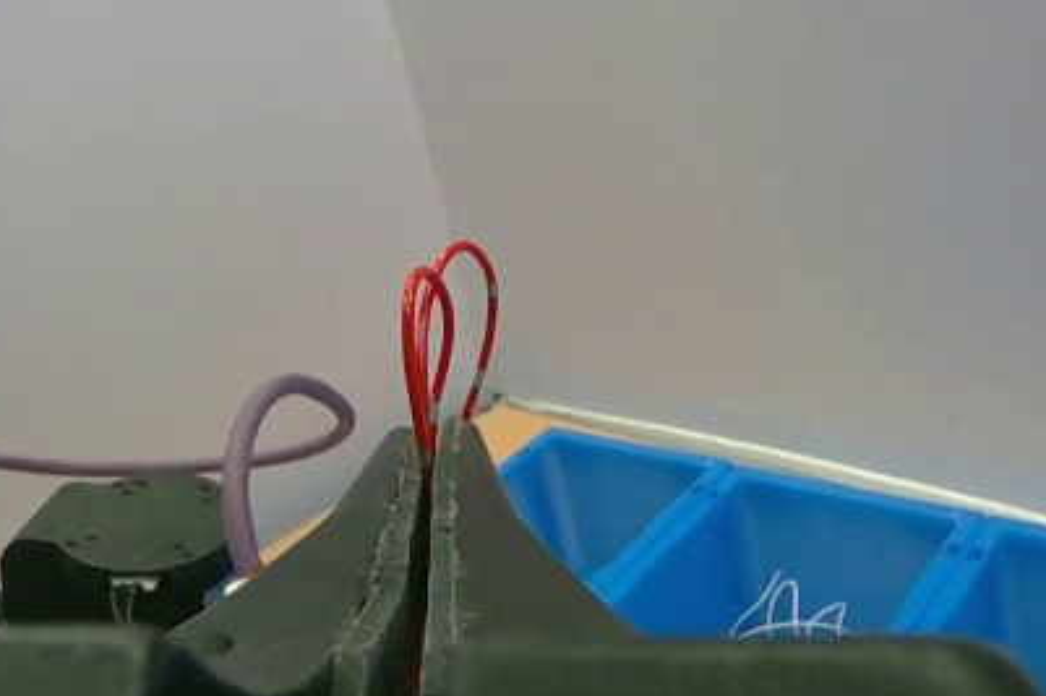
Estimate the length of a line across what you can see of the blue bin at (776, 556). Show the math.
Physical size ≈ 16.7 cm
Edges: (632, 553), (958, 553)
Size in the image = 958 − 632 = 326 px
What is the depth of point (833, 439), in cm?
82.0
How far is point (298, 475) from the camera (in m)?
0.976
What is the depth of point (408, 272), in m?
1.044
